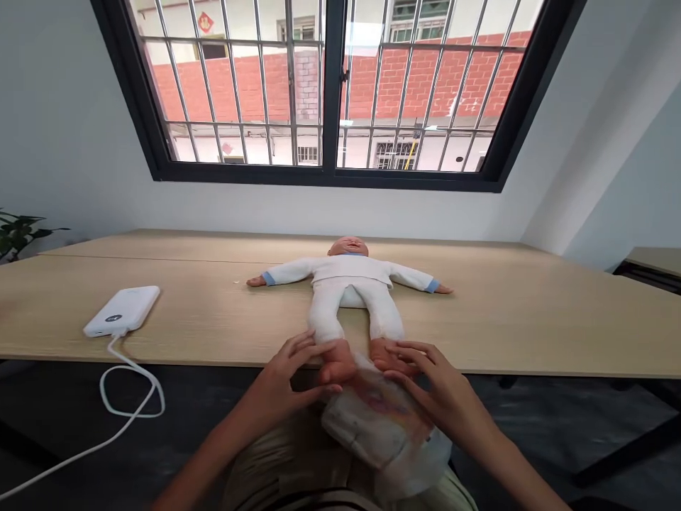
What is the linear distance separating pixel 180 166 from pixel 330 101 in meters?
0.652

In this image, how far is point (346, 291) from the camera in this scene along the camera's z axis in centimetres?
44.3

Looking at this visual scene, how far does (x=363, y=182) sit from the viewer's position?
3.072 ft

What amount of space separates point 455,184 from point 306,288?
868 millimetres

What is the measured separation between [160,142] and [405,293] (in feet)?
3.735

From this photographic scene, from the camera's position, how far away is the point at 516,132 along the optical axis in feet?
2.751

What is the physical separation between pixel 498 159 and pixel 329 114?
69.3 cm

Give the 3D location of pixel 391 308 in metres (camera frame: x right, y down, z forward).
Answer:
(0.090, 0.124, 0.402)

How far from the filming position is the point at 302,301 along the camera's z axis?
508mm

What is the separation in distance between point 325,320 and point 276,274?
0.231 m

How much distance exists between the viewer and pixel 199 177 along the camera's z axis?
887 mm

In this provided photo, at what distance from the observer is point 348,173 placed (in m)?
0.944

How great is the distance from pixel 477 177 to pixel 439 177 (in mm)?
153

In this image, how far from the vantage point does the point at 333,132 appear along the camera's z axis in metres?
0.835

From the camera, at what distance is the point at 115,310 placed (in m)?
0.390

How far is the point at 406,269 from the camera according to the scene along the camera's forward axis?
567 mm

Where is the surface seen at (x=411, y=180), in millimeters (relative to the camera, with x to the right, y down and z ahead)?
(300, -423, 966)

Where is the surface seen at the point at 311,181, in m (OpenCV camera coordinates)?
(-0.114, -0.384, 0.872)
